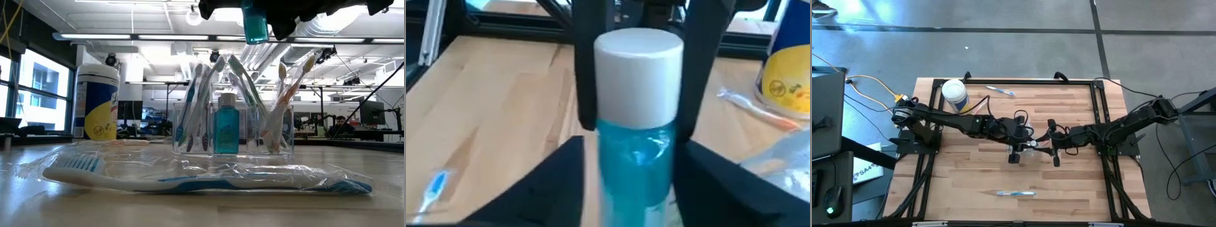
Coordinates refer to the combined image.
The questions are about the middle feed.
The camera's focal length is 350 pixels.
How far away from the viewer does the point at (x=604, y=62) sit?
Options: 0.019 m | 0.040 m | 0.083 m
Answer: 0.083 m
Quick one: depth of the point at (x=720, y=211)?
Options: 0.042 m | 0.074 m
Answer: 0.074 m
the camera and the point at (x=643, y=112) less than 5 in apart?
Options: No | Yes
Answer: Yes
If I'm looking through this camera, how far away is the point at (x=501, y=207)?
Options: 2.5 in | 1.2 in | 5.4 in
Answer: 2.5 in
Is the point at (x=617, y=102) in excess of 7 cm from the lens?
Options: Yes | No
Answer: Yes
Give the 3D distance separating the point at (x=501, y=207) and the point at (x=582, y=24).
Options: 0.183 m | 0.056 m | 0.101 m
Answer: 0.056 m
